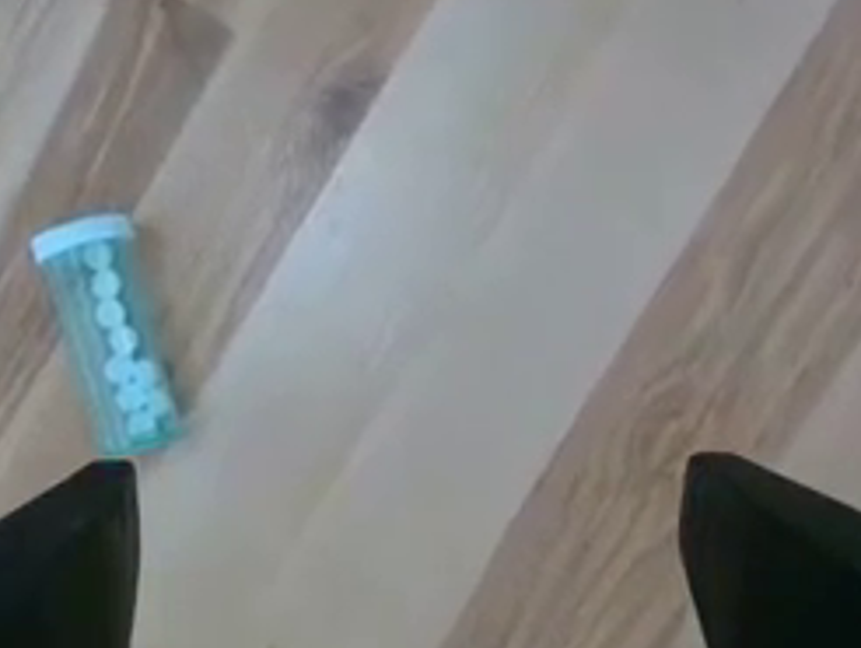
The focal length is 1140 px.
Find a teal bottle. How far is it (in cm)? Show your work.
Pixel: (106, 338)
Edge pixels: (77, 217), (136, 455)
Apparent size = sqrt((136 - 77)**2 + (455 - 217)**2) = 245 px
Actual size ~ 6.5 cm
Depth = focal length * actual size / apparent size = 1140 * 6.5 / 245 = 30.2 cm
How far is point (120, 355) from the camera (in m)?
0.31
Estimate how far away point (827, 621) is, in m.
0.08
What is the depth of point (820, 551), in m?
0.08
